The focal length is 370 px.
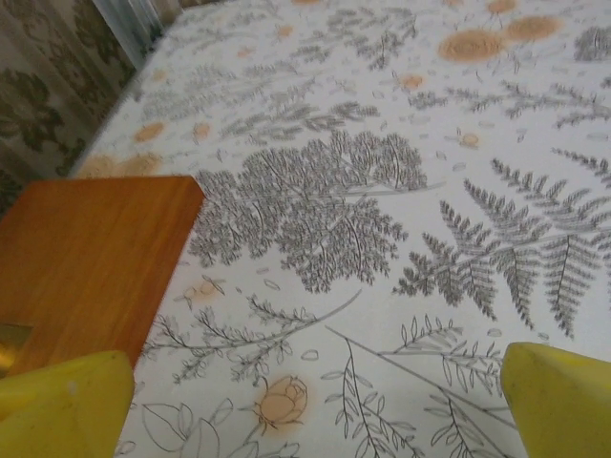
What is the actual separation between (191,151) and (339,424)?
0.194m

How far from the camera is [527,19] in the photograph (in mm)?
254

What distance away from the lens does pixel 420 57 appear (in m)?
0.256

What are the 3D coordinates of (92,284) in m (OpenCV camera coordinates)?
(-0.109, 0.028, 0.185)

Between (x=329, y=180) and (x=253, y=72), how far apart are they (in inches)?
5.71

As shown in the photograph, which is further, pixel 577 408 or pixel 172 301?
pixel 172 301

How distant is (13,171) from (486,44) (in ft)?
1.223

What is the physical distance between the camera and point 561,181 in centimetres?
17.3

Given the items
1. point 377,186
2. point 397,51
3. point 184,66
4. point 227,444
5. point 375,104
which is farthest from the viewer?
point 184,66

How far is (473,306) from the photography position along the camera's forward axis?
148mm

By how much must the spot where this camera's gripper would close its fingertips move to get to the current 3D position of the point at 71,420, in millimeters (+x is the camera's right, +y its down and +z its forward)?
(-49, 4, -20)

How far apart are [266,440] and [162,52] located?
14.08 inches

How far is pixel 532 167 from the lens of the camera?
181 mm

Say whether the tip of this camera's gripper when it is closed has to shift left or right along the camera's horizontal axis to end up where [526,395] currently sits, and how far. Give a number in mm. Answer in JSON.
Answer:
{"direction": "right", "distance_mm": 48}

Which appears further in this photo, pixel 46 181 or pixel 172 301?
pixel 46 181

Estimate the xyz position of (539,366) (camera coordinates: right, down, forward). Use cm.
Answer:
(4.9, 2.9, 7.8)

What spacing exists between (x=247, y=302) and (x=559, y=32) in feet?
0.846

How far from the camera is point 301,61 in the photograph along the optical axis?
0.948ft

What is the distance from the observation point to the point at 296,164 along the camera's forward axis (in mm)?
221

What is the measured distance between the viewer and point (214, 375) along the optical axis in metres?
0.156

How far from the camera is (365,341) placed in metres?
0.150

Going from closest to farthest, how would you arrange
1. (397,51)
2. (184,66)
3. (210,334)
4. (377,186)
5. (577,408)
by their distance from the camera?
1. (577,408)
2. (210,334)
3. (377,186)
4. (397,51)
5. (184,66)

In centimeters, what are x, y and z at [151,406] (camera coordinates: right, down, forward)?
(-6.6, 7.4, 15.4)

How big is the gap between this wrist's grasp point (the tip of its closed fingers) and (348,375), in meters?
0.057

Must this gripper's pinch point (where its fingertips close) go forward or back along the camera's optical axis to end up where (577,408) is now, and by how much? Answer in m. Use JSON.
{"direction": "back", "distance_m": 0.026}

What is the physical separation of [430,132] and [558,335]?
4.86 inches
